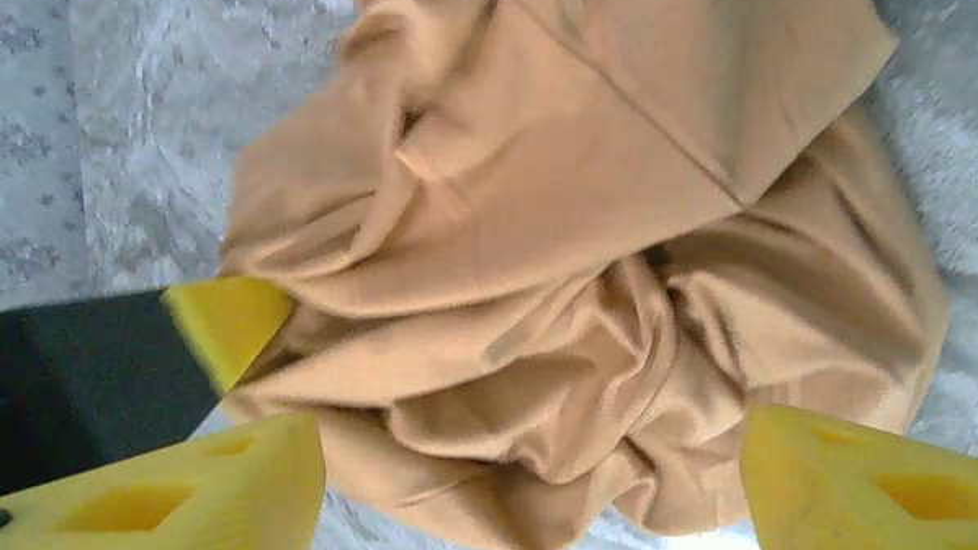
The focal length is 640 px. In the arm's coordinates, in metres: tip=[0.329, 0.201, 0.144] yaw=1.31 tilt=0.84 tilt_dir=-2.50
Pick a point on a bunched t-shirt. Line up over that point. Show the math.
Bunched t-shirt: at (573, 215)
Going straight down, the gripper lands at: (770, 341)
Error right in the picture ≈ -0.038 m
Error up in the picture ≈ 0.033 m
Picture right, in the arm's axes = (cos(yaw), sin(yaw)) = (cos(1.31), sin(1.31)) = (0.258, 0.966)
Picture up, in the arm's axes = (-sin(yaw), cos(yaw)) = (-0.966, 0.258)
Move = error right * picture right + error up * picture up = -0.038 * (0.258, 0.966) + 0.033 * (-0.966, 0.258) = (-0.042, -0.028) m
Target = tip + move = (0.329, 0.201) + (-0.042, -0.028) = (0.287, 0.173) m
Distance to move = sqrt((-0.042)^2 + (-0.028)^2) = 0.050 m
Lined up before moving (within 0.02 m)? 0.050 >= 0.02, so no
